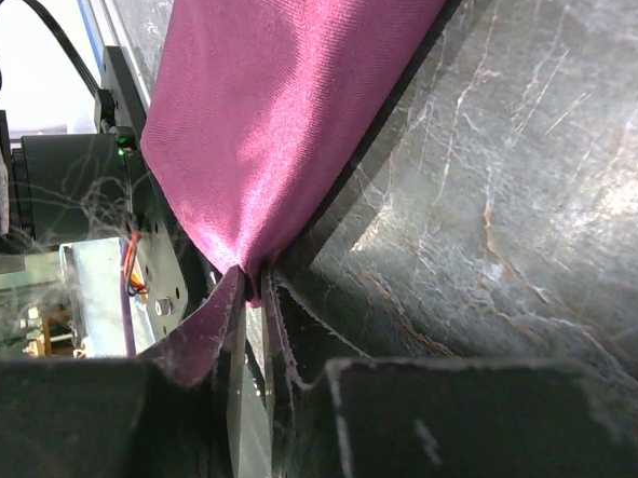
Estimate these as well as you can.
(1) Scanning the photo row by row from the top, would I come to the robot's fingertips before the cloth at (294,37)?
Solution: no
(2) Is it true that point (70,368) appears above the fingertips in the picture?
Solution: no
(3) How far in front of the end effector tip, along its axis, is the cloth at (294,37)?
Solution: 1.3 cm
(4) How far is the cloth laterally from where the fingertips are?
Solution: right by 0.9 cm
